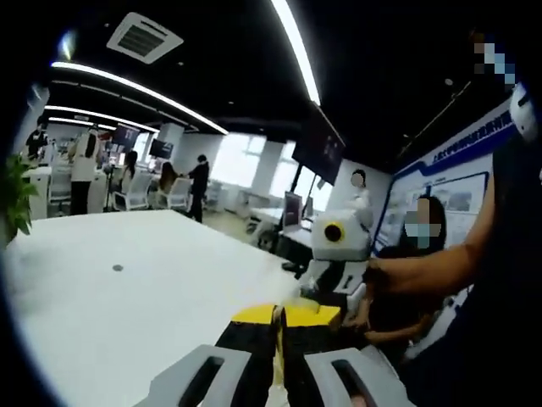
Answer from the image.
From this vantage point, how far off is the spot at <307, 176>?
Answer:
Roughly 399 centimetres.
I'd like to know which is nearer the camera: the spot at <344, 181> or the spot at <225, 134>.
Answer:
The spot at <344, 181>.
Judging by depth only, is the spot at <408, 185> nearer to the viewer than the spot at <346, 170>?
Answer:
Yes.
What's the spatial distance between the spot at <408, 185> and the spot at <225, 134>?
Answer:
Roughly 498 centimetres.
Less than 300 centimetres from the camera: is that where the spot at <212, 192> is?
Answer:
No.
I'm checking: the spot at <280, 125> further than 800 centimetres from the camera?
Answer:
No.
